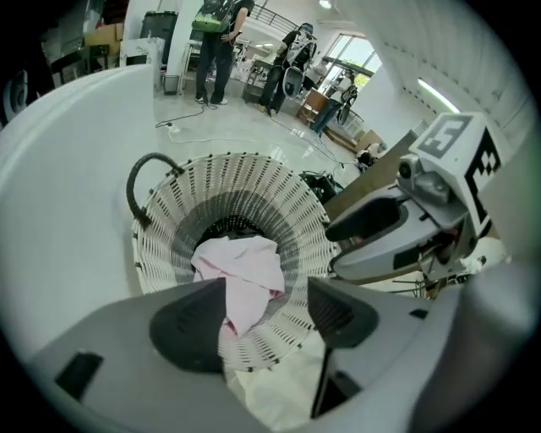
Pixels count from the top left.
the surface at (x=292, y=188) distance from the surface at (x=300, y=105):
313 cm.
farther from camera (the surface at (x=216, y=182) vs the basket at pixel (x=254, y=180)):
The basket at pixel (x=254, y=180).
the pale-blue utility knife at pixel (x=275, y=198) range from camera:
Pale-blue utility knife not visible.
depth to the surface at (x=265, y=163):
35 cm.
